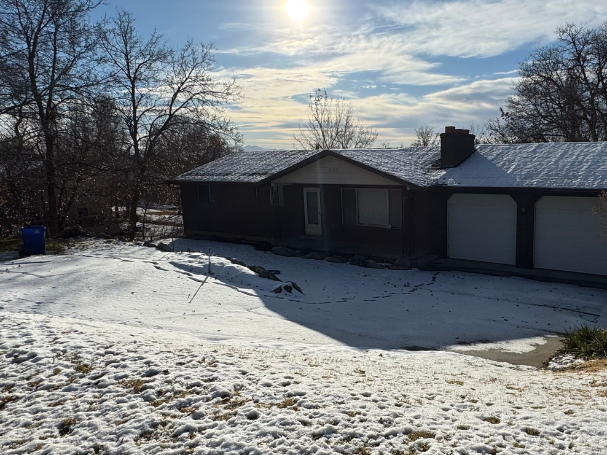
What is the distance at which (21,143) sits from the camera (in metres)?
23.4

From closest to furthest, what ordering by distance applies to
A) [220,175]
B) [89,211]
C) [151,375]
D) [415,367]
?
[151,375] → [415,367] → [220,175] → [89,211]

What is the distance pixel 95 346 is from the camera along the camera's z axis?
721cm

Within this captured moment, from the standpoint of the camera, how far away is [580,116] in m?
31.0

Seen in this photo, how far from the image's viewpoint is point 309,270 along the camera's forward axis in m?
16.8

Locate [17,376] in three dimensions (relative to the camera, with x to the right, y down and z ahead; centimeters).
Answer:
(-307, 169, 634)

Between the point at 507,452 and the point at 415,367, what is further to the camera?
the point at 415,367

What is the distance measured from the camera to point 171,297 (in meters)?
11.7

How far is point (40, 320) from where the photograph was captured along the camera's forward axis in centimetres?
867

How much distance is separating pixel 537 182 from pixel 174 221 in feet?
76.9

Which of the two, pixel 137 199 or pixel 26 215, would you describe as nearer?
pixel 26 215

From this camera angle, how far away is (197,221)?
80.1 ft

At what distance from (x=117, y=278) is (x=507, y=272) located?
35.9 ft

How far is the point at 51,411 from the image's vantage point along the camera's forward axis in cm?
546

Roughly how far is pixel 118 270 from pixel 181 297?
2590 mm

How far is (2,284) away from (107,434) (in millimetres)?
7694

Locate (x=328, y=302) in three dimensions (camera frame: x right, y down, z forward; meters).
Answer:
(0.77, 1.93, 12.70)

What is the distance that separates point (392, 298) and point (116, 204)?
69.4 feet

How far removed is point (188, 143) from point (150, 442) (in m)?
32.6

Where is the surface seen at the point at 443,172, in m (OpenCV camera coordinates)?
(5.21, -1.97, 17.34)

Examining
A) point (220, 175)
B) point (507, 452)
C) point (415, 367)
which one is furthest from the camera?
point (220, 175)

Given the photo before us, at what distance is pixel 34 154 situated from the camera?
24489 mm

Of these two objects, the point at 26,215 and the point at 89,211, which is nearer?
the point at 26,215
